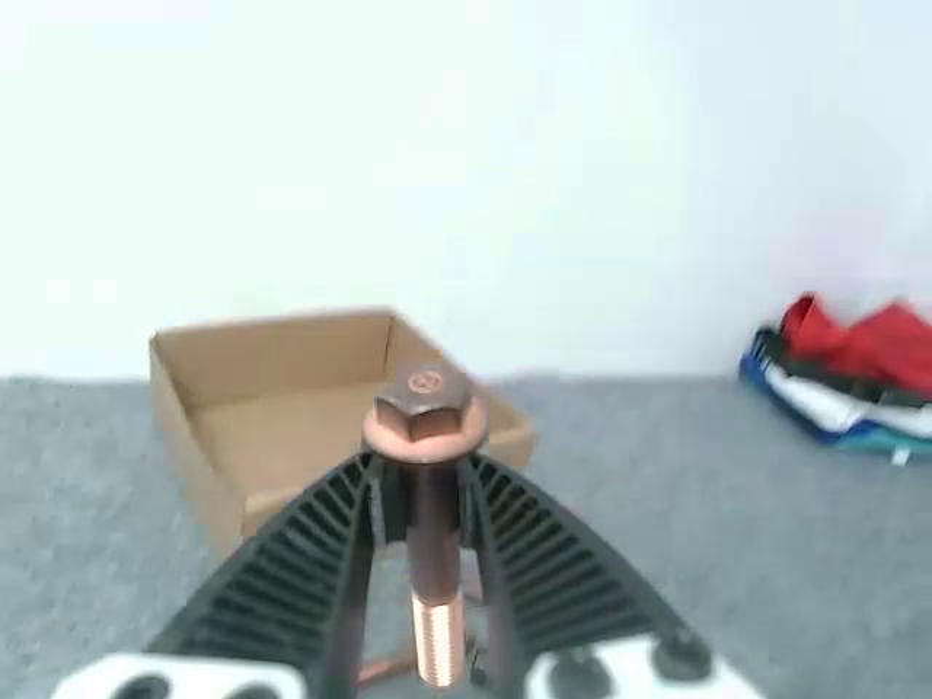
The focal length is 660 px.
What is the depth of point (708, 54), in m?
0.54
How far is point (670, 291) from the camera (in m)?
0.65
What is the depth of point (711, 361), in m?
0.72
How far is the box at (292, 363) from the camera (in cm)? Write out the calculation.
Actual size ≈ 17.8 cm
Endpoints: (172, 459), (358, 311)
Size in the image = √((358 − 172)² + (459 − 311)²) = 238 px
Depth = focal length × actual size / size in the image = 660 × 17.8 / 238 = 49.4 cm
